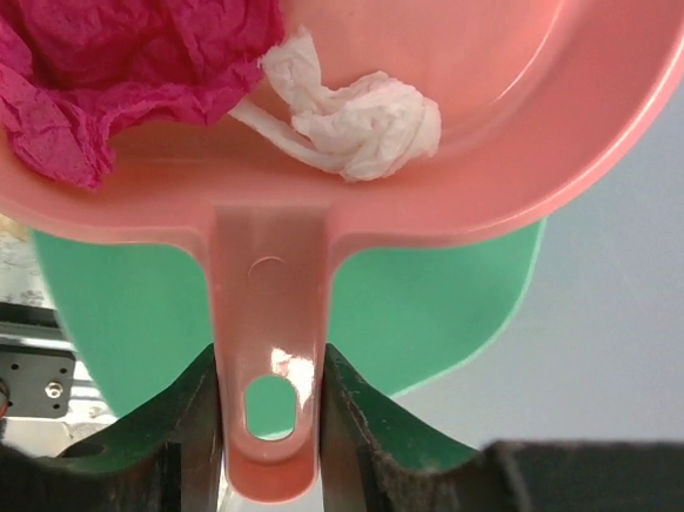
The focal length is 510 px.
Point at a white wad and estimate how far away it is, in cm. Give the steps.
Pixel: (364, 118)
Opposite edges: (266, 74), (416, 157)
Span in pixels = √((416 - 266)² + (157 - 74)²) = 171 px
Physical span ≈ 3.9 cm
Depth = focal length × physical span / span in pixels = 510 × 3.9 / 171 = 11.6 cm
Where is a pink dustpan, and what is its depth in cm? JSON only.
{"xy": [523, 141], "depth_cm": 10.9}
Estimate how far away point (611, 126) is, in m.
0.091
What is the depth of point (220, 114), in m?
0.112
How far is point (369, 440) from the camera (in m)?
0.075
